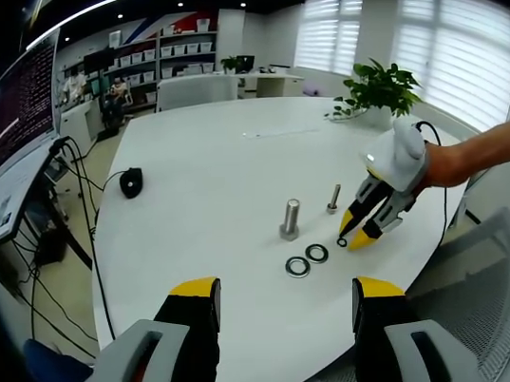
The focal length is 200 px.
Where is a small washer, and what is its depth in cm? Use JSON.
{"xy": [292, 259], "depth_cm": 28.4}
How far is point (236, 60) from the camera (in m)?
2.54
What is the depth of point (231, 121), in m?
0.76
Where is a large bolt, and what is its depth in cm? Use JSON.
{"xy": [288, 230], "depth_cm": 30.8}
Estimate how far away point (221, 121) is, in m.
0.76
